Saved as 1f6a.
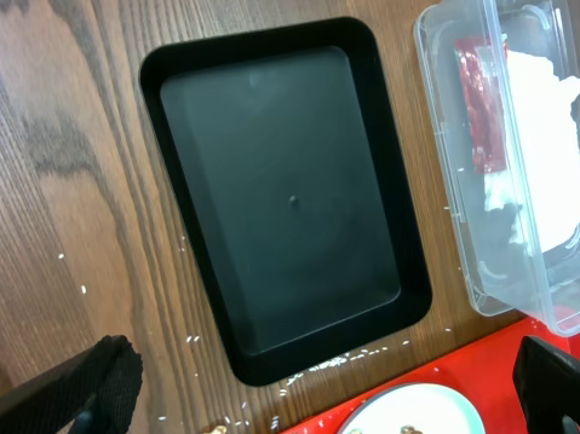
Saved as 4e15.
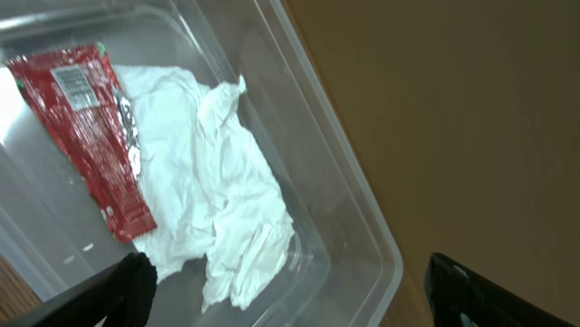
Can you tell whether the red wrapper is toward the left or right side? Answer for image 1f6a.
Right
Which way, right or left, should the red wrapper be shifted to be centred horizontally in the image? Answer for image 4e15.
Right
